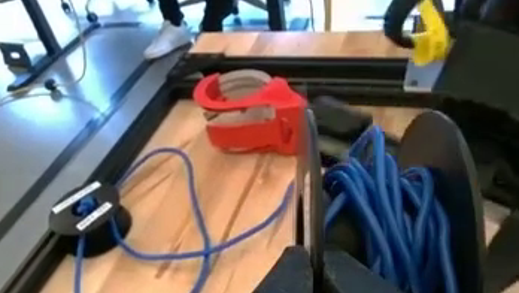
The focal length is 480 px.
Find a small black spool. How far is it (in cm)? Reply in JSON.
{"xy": [76, 227], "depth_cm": 43.3}
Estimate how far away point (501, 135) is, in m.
0.225
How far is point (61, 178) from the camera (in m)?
2.094
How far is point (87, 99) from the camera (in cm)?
262.3
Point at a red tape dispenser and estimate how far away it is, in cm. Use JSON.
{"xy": [255, 108], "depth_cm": 48.3}
